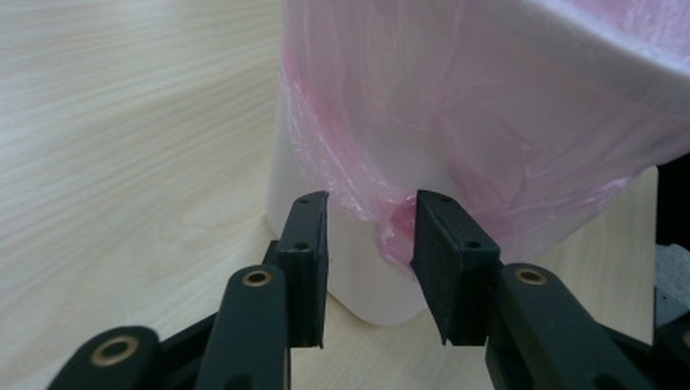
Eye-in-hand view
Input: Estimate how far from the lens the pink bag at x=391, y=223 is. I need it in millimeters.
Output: 117 mm
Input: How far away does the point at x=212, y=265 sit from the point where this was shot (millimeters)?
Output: 180 mm
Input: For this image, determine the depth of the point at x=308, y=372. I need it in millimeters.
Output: 162 mm
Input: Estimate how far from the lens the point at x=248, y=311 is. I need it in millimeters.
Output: 61 mm
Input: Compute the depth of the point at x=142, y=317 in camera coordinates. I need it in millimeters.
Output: 156 mm
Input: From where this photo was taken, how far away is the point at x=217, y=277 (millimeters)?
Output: 177 mm
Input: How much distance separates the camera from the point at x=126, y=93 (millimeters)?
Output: 237 mm
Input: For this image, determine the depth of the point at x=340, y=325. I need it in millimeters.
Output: 180 mm
